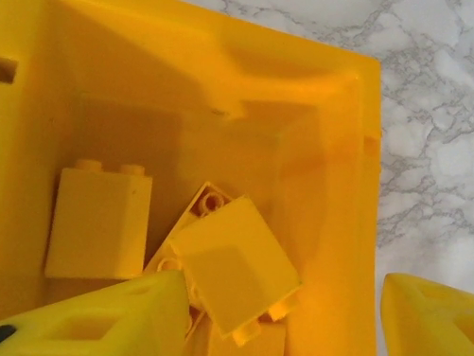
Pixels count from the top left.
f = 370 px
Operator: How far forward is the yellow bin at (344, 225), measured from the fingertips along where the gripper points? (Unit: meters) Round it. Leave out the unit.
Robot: 0.04
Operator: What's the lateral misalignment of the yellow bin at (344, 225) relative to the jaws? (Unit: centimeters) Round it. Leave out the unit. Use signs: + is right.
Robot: 2
